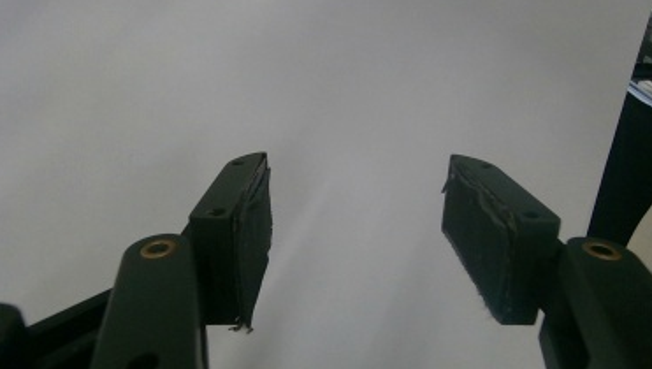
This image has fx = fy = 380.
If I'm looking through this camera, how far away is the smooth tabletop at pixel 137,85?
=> 18.2 cm.
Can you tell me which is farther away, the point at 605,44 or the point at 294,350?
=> The point at 605,44.
